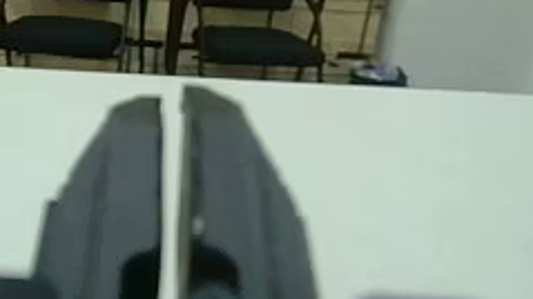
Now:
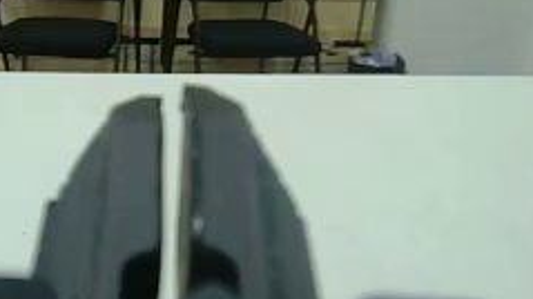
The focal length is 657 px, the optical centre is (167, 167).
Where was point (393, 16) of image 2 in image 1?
[397, 30]
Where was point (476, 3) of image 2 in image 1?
[479, 20]
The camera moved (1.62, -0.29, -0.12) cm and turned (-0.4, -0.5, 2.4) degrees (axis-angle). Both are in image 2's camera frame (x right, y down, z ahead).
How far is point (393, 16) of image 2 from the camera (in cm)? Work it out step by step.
Match in image 1: (397, 30)
Lens distortion: small
With the camera's turn undone = (397, 30) rotated by (0.4, 0.5, -2.4) degrees = (398, 15)
Parallax in x = 398 - 393 = 5 px, too small to triangulate
Depth by eye ≈ 283.2 cm
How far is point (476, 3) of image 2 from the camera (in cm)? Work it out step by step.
Match in image 1: (479, 20)
Lens distortion: small
With the camera's turn undone = (479, 20) rotated by (0.4, 0.5, -2.4) degrees = (480, 1)
Parallax in x = 480 - 476 = 4 px, too small to triangulate
Depth by eye ≈ 269.1 cm
